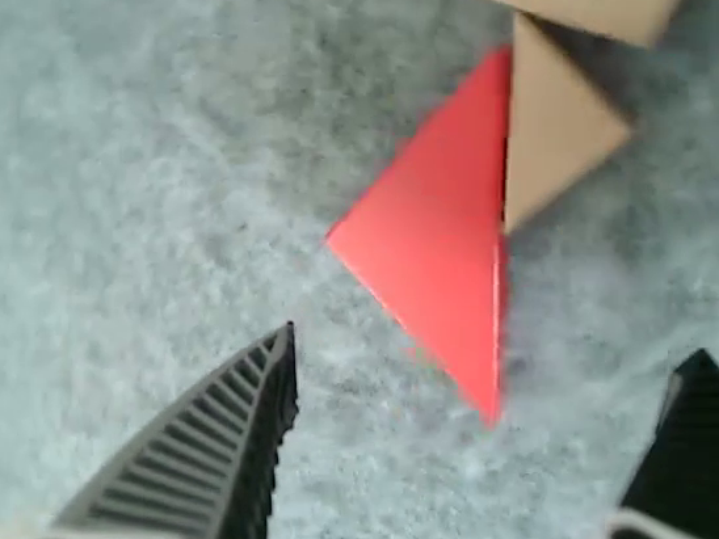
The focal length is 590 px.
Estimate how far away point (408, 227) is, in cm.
15.3
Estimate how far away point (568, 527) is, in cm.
16.9
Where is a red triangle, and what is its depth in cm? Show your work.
Pixel: (440, 257)
Endpoints: (332, 228), (503, 234)
Size in the image = √((503 - 332)² + (234 - 228)²) = 171 px
Physical size ≈ 4.6 cm
Depth = focal length · physical size / size in the image = 590 · 4.6 / 171 = 15.9 cm
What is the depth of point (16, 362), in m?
0.279
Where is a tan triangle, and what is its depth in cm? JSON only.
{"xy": [558, 126], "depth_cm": 12.6}
